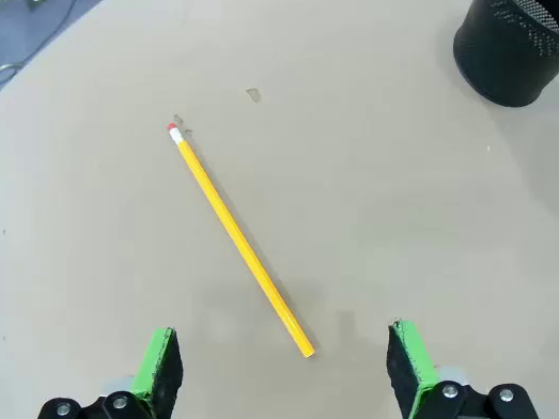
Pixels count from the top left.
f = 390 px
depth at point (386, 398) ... 22cm
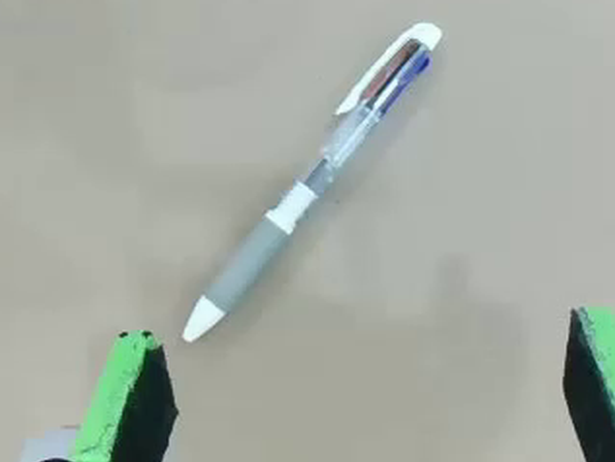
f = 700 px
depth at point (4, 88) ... 24cm
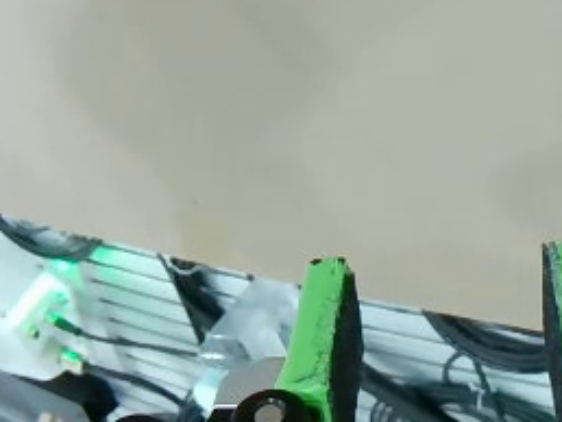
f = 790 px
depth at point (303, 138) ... 42cm
